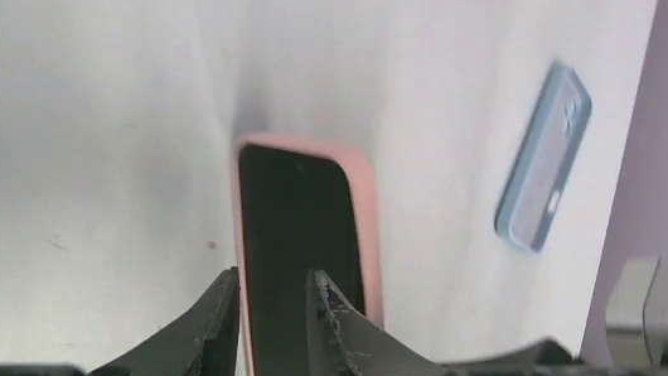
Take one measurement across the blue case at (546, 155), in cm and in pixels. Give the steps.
Physical size ~ 15.6 cm
Endpoints: (514, 245), (576, 76)
Apparent size = sqrt((576 - 514)**2 + (245 - 76)**2) = 180 px
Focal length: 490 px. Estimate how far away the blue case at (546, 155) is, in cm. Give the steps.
Depth = focal length * physical size / apparent size = 490 * 15.6 / 180 = 42.5 cm
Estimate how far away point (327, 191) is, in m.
0.181
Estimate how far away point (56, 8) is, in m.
0.171
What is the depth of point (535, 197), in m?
0.419
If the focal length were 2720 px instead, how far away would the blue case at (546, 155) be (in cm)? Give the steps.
Depth = focal length * physical size / apparent size = 2720 * 15.6 / 180 = 235.7 cm
